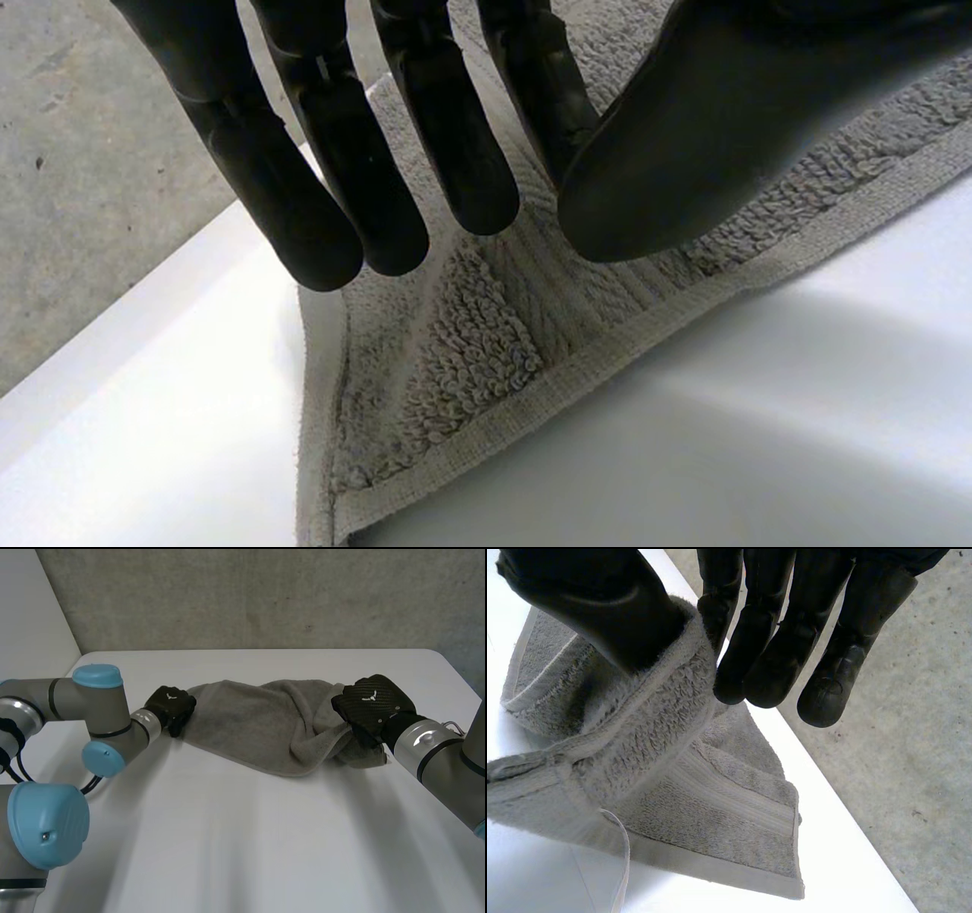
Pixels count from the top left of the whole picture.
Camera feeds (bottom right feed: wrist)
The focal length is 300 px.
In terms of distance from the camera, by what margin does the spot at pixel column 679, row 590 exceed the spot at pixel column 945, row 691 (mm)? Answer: Around 212 millimetres.
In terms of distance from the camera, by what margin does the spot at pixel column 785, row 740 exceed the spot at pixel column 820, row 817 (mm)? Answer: Around 90 millimetres.
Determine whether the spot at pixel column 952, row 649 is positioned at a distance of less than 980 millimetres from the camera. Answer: Yes.
